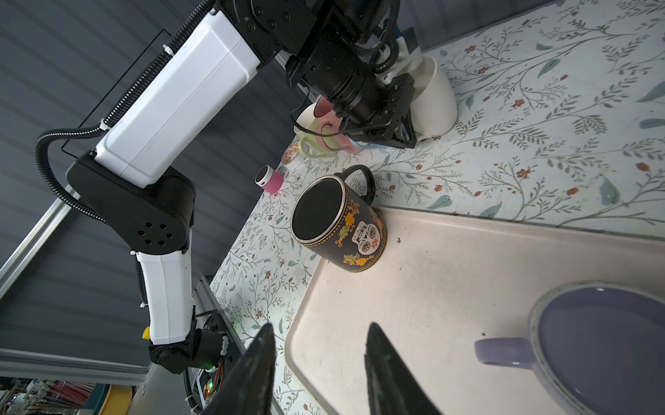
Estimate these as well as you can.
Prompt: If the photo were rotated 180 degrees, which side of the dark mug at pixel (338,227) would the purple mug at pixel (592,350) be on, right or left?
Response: left

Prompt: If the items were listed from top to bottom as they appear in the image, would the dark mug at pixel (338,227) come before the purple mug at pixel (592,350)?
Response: yes

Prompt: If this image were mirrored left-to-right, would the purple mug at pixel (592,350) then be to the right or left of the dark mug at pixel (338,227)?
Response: left

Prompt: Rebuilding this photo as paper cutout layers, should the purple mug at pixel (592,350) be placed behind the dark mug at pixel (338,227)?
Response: no

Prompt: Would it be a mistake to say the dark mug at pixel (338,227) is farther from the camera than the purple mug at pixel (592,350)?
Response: no

